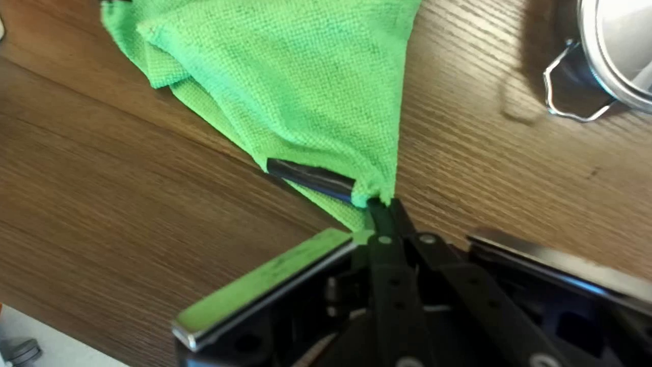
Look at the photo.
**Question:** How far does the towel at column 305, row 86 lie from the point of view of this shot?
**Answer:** about 19.6 cm

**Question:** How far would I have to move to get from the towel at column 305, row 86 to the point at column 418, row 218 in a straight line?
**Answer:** about 10.6 cm

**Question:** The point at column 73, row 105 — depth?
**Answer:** about 23.8 cm

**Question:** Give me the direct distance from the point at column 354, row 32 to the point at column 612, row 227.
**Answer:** about 19.0 cm

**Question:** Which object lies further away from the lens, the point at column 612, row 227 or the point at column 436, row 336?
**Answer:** the point at column 612, row 227

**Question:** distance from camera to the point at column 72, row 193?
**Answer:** about 24.9 cm

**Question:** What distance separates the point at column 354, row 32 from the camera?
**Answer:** about 18.5 cm

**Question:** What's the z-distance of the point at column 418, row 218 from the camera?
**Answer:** about 23.2 cm

